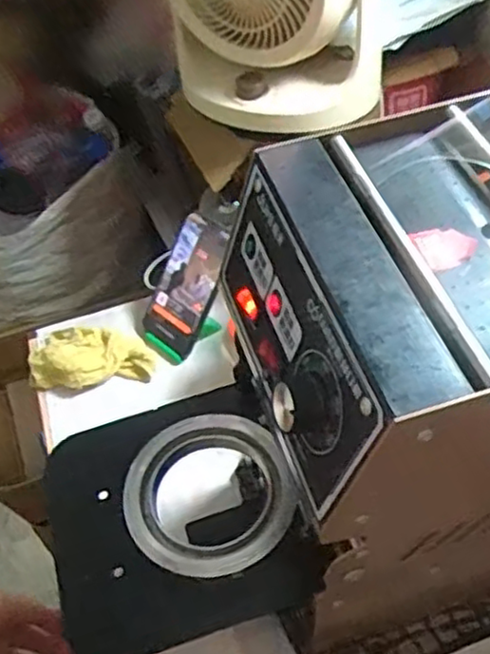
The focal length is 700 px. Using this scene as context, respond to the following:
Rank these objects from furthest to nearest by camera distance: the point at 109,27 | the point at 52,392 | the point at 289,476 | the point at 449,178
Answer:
the point at 109,27 > the point at 52,392 > the point at 289,476 > the point at 449,178

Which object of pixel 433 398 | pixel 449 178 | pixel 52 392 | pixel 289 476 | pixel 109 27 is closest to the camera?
pixel 433 398

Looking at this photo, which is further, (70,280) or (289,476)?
(70,280)

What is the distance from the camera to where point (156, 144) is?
113.8cm

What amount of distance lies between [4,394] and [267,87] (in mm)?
866

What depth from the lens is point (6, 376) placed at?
1.363 meters

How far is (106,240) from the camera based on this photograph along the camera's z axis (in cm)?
119.5

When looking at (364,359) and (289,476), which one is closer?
(364,359)

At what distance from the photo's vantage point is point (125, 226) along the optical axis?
47.36 inches

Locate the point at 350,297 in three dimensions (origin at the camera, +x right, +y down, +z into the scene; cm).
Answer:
(5.4, -1.5, 35.5)

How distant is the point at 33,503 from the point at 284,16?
0.825 m

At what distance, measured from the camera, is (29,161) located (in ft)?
3.506

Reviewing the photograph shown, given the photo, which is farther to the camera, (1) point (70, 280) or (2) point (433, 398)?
(1) point (70, 280)

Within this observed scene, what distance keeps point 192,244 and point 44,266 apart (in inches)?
16.85

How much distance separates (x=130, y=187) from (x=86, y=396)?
18.42 inches

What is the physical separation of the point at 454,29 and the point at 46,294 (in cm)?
75.6

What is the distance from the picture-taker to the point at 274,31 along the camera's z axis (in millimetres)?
757

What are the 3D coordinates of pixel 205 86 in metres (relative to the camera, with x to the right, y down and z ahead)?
(-0.045, -0.278, 0.815)

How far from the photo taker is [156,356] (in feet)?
2.700

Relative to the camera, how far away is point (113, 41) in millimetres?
1123

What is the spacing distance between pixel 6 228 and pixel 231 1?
1.675 ft

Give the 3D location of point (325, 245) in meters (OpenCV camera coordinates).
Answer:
(0.045, -0.045, 0.389)

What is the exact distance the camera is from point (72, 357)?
2.628ft
